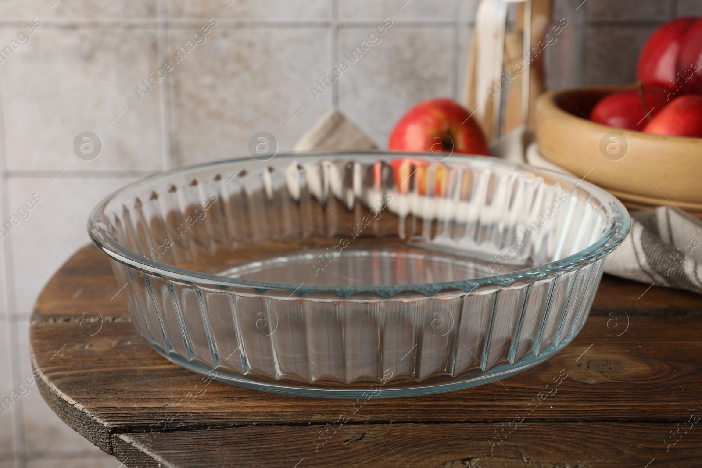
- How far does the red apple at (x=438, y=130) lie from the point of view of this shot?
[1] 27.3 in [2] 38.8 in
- [1] 27.3 in
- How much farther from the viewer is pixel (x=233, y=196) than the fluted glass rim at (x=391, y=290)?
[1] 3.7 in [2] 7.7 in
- [2] 7.7 in
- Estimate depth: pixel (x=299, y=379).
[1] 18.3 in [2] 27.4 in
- [1] 18.3 in
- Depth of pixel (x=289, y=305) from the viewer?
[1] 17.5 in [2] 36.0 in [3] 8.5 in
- [1] 17.5 in
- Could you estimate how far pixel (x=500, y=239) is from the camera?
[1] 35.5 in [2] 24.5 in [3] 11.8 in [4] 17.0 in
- [2] 24.5 in
